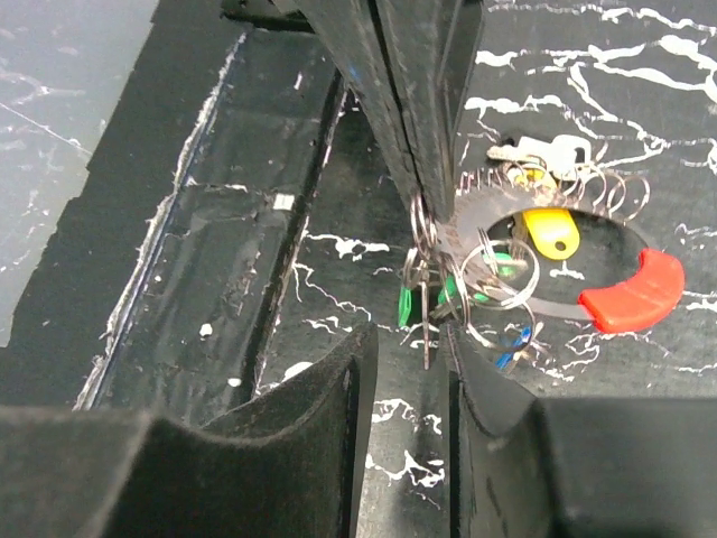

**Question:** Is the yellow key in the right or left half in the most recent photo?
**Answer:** right

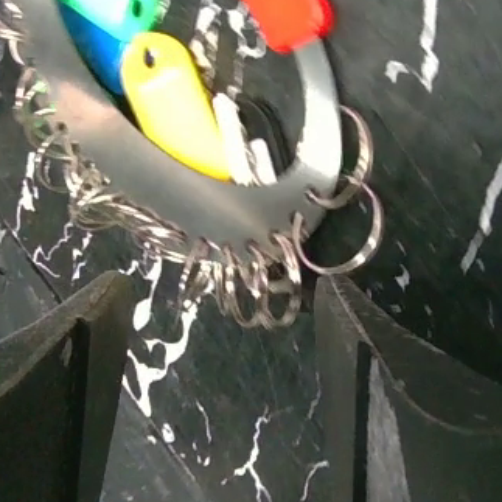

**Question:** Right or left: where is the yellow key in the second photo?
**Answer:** left

